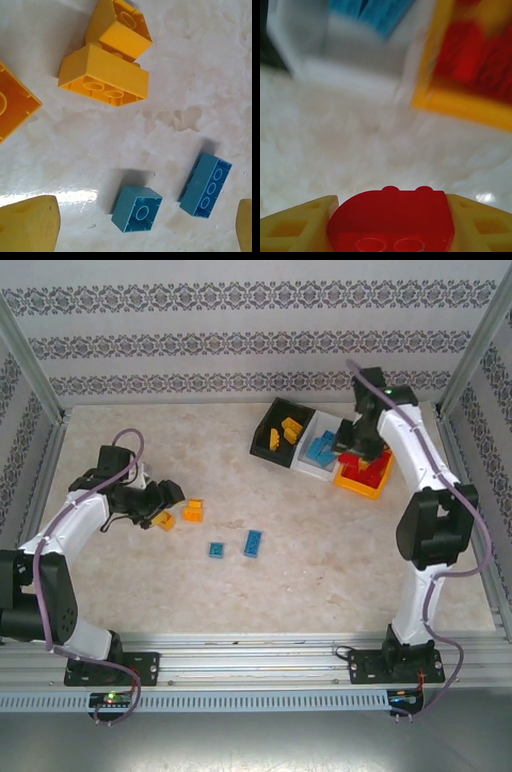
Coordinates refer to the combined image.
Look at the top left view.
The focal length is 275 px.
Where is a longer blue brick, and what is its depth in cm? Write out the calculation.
Position in the image: (205, 185)
Edge pixels: (191, 215), (216, 157)
Size in pixels = sqrt((216 - 191)**2 + (215 - 157)**2) = 63 px
Physical size ~ 6.3 cm
Depth = focal length * physical size / size in pixels = 275 * 6.3 / 63 = 27.5 cm
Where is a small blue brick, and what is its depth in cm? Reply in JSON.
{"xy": [138, 208], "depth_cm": 22.3}
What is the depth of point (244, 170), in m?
0.37
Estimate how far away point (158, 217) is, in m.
0.28
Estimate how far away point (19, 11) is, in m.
0.15
